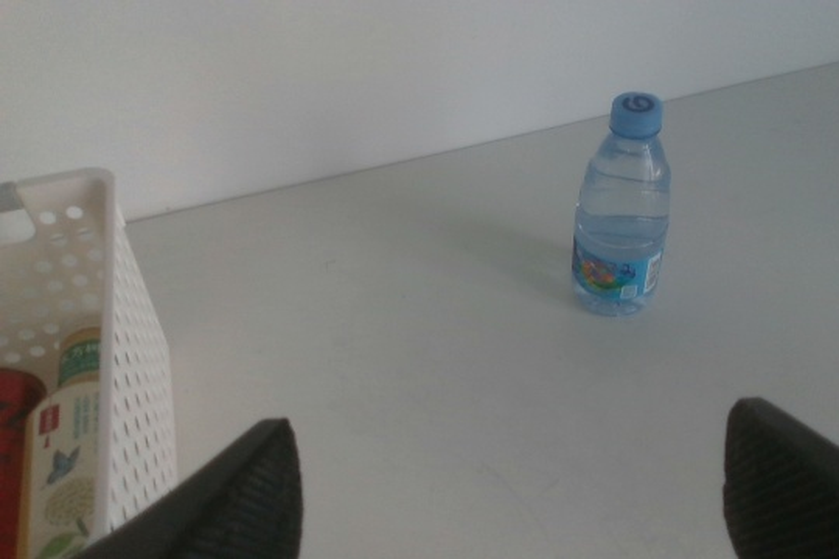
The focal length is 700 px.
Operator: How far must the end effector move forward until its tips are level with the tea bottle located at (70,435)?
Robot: About 226 millimetres along the axis.
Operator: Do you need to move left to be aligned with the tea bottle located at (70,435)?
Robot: yes
